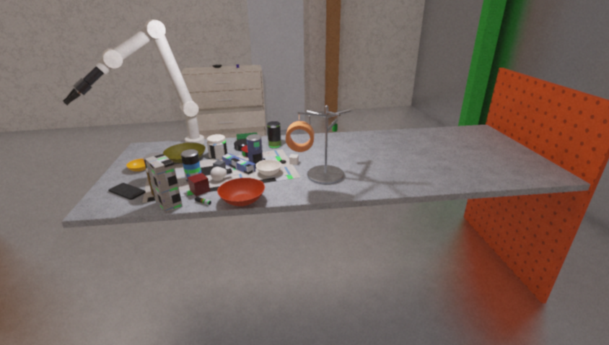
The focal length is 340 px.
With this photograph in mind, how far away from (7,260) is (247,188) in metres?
1.656

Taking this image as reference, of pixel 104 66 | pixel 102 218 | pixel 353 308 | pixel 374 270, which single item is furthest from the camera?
pixel 374 270

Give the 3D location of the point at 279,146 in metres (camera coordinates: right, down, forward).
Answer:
(-0.125, -0.127, 1.707)

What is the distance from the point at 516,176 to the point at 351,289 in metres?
0.912

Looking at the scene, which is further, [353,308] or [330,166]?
[353,308]

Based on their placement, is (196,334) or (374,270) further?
(374,270)

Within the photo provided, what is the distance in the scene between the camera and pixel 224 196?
4.134 feet

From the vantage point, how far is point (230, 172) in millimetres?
1413

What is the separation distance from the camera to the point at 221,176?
1.383m

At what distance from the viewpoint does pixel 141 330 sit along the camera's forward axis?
5.024 feet

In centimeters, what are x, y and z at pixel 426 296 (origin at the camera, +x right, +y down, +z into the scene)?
(59.6, 60.8, 168.6)

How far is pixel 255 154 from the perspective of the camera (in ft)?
4.965

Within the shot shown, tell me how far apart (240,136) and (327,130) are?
0.602 metres

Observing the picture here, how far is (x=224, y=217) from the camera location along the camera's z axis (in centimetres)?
230.5

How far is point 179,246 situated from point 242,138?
80.3 centimetres

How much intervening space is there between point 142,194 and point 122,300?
0.711 m

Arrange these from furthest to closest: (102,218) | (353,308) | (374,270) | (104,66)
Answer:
1. (374,270)
2. (353,308)
3. (104,66)
4. (102,218)

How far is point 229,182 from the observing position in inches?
51.61

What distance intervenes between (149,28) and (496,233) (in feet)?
6.692

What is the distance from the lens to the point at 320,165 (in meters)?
1.494

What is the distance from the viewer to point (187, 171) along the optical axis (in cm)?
137.1

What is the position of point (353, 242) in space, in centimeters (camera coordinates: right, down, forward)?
(29.0, 42.1, 205.5)
